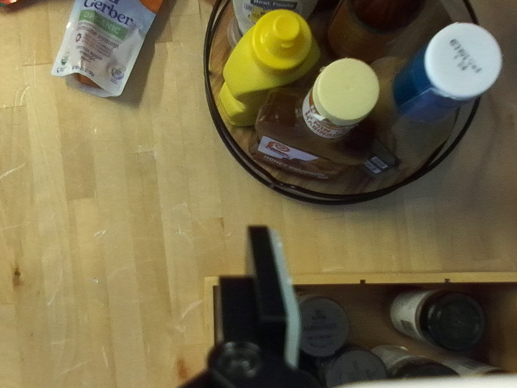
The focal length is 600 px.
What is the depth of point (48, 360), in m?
0.544
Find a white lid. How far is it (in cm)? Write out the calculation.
Location: (464, 49)
Opposite edges: (433, 86), (491, 35)
Apparent span = √((491 - 433)² + (86 - 35)²) = 77 px
True span ≈ 4.2 cm
Distance from the camera = focal length · true span / apparent span = 600 · 4.2 / 77 = 32.7 cm
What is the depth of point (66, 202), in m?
0.550
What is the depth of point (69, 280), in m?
0.547
